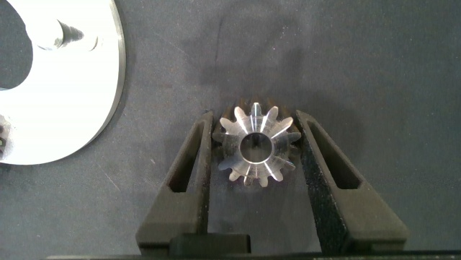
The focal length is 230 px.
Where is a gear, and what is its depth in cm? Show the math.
Location: (256, 140)
Endpoints: (258, 180), (260, 109)
Apparent size = √((260 − 258)² + (180 − 109)²) = 71 px
Real size ≈ 3.4 cm
Depth = focal length × real size / apparent size = 230 × 3.4 / 71 = 11.0 cm
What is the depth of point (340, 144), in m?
0.13
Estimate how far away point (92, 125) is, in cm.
13.0
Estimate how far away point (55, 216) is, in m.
0.16
